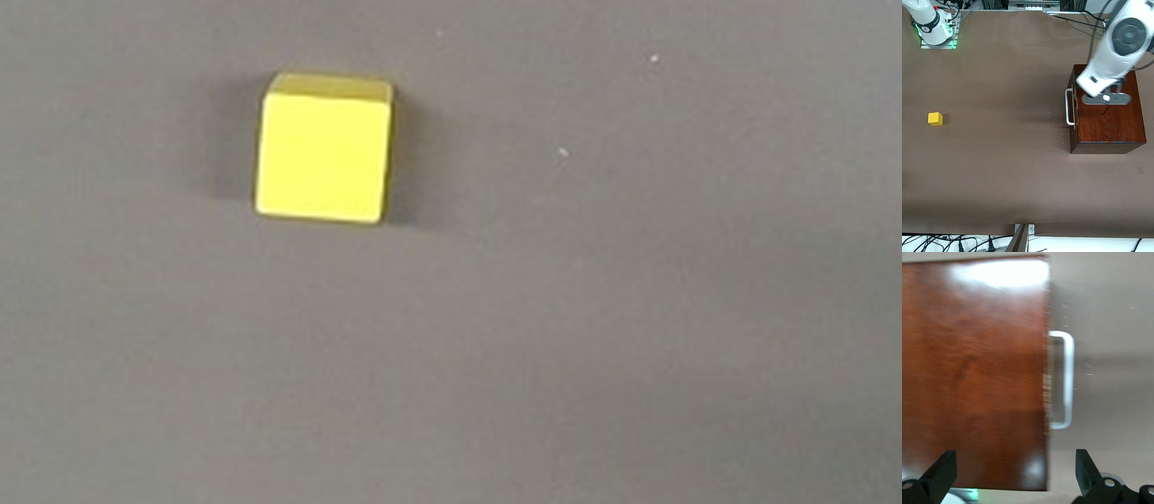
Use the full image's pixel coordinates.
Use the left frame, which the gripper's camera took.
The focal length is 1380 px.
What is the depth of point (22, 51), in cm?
58.9
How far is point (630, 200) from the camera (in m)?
0.596
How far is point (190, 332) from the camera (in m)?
0.612
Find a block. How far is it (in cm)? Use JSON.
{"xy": [325, 150], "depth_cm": 54.3}
